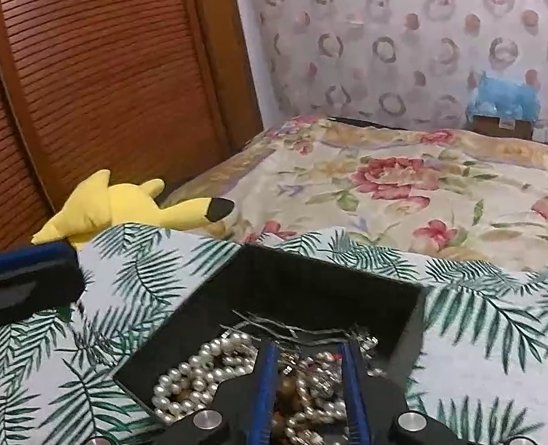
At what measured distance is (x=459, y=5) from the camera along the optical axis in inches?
55.44

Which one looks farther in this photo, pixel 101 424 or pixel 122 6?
pixel 122 6

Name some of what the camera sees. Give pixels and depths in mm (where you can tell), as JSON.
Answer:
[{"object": "slatted wooden wardrobe", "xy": [16, 41]}, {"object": "cream floral blanket", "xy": [429, 194], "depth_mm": 898}, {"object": "jewelry", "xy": [311, 394], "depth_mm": 183}]

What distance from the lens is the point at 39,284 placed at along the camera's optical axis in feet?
0.37

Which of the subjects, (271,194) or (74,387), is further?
(271,194)

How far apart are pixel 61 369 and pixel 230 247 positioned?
0.660ft

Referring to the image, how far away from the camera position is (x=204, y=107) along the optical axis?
4.252 ft

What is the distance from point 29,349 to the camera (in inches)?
11.68

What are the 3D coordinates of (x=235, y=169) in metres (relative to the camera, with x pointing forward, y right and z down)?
(1.159, -0.125, -0.170)

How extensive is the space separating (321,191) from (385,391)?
947mm

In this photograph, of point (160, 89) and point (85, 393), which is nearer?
point (85, 393)

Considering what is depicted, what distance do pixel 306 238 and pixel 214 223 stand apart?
0.729 ft

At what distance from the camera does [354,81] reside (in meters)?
1.96

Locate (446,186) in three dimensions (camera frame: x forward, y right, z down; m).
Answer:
(0.912, 0.465, -0.106)

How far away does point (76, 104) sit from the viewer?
2.886 ft

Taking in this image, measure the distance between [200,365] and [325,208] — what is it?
29.81 inches

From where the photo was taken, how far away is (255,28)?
208.9 centimetres

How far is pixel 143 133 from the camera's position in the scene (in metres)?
1.09
